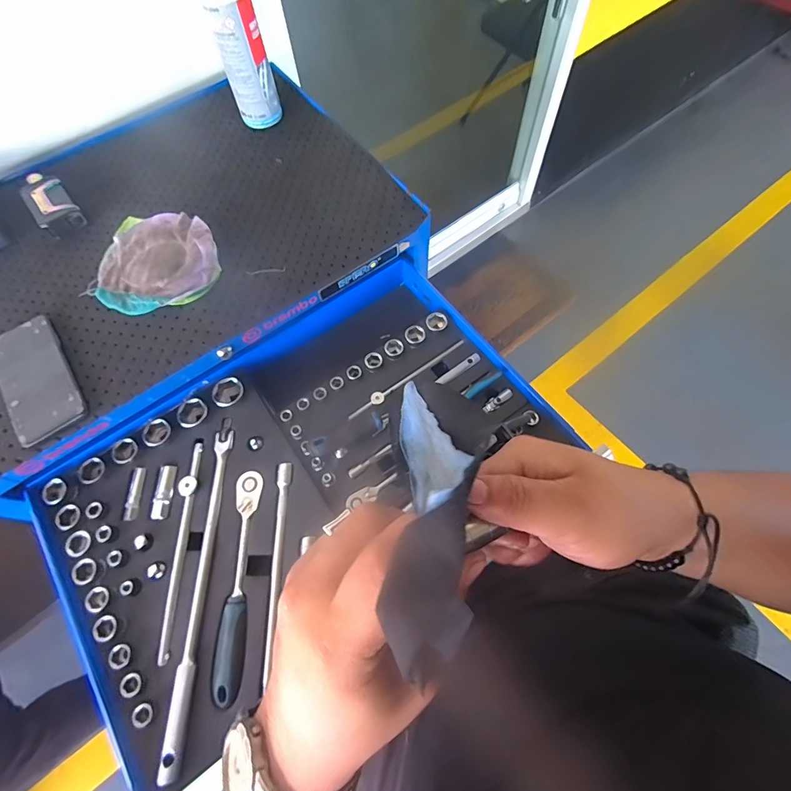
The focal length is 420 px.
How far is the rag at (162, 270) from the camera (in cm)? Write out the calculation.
Endpoints: (97, 269), (221, 268)
Real span ~ 16.5 cm
Apparent span = sqrt((221 - 97)**2 + (269 - 268)**2) = 124 px
Distance = focal length * real span / apparent span = 420 * 16.5 / 124 = 55.9 cm
